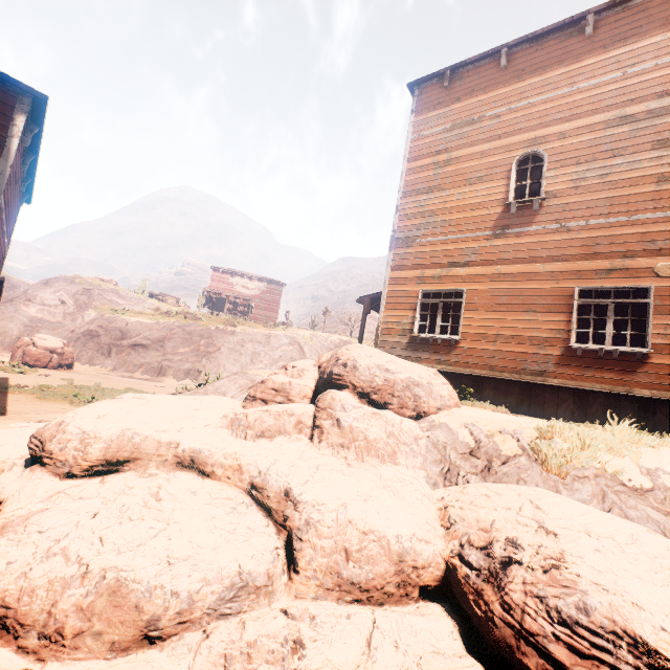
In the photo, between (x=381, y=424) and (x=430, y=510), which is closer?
(x=430, y=510)

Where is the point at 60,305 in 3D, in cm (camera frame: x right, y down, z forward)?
(-2452, -266, 2989)

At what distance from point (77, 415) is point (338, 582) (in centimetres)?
327

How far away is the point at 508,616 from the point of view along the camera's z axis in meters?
2.24

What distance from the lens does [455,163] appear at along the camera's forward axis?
10.8 m

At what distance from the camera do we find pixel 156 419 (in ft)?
13.3

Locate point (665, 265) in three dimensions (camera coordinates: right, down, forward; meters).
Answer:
(5.77, -1.22, 5.85)

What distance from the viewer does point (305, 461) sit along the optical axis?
3.92m

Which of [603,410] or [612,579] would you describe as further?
[603,410]

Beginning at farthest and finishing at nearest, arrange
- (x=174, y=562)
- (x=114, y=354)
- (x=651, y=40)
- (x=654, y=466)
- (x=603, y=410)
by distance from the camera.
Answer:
1. (x=114, y=354)
2. (x=651, y=40)
3. (x=603, y=410)
4. (x=654, y=466)
5. (x=174, y=562)

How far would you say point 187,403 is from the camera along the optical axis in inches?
227

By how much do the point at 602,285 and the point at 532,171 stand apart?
679 centimetres

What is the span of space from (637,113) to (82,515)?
512 inches

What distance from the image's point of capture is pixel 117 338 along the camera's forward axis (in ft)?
89.9

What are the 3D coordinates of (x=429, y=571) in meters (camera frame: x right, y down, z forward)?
(0.83, 2.06, 2.92)

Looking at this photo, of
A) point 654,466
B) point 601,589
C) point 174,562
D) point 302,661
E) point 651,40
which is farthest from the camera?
point 651,40

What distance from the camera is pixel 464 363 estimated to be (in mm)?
9398

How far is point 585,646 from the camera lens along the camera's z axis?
1.88 meters

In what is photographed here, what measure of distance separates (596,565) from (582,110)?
36.7 feet

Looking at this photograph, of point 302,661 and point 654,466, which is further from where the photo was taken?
point 654,466

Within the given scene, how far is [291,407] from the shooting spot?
4.76m

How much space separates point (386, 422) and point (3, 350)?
110 feet

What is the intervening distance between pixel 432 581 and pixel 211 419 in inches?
129
